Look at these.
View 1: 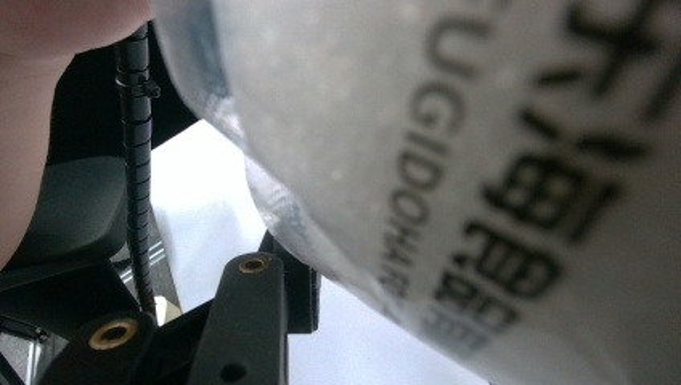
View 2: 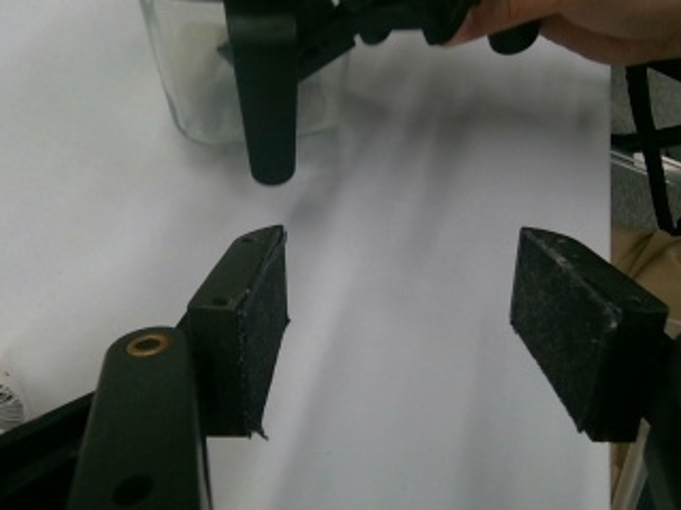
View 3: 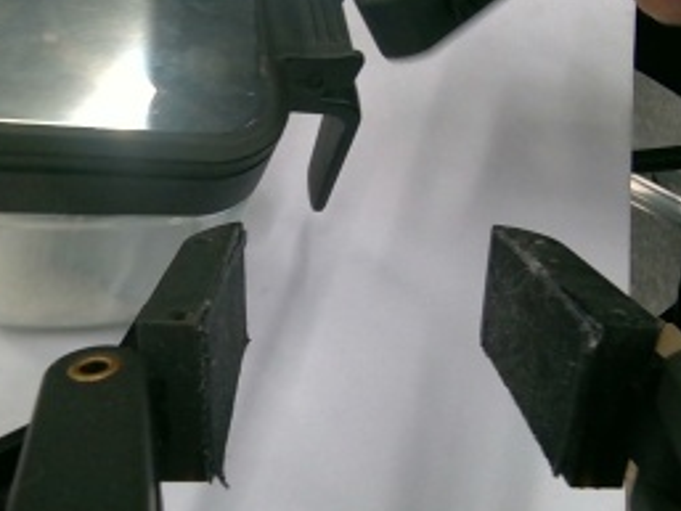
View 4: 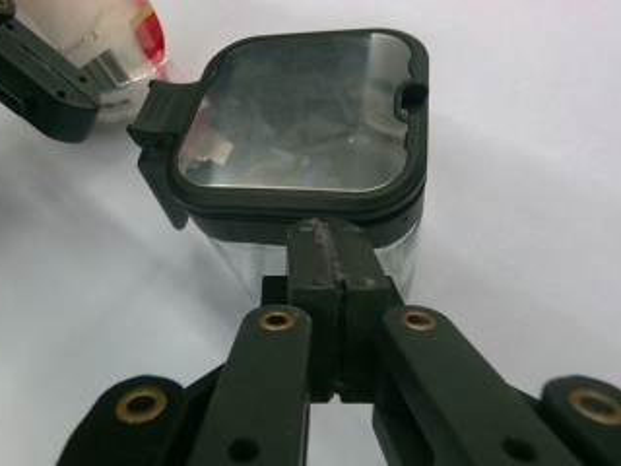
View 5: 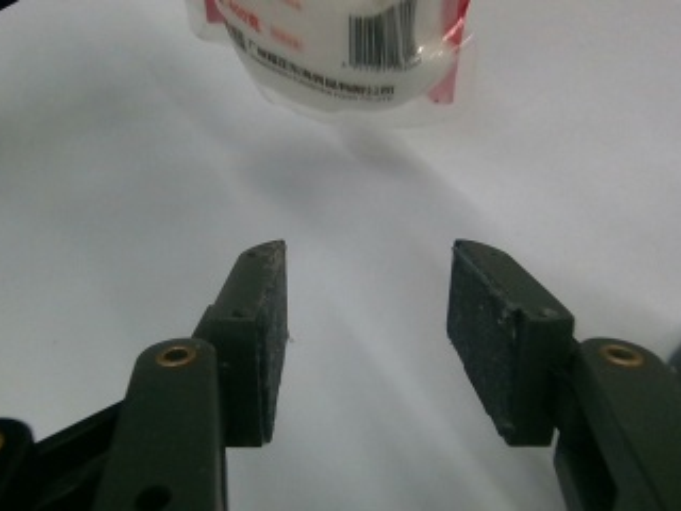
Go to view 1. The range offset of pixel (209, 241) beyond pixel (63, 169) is 5.3 cm.
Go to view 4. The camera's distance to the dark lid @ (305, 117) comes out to 10.6 cm.
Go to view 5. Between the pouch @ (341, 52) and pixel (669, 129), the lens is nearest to the pouch @ (341, 52).
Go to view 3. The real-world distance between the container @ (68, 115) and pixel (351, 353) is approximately 11.6 cm.
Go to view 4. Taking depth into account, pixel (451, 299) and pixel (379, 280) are 10.7 cm apart.
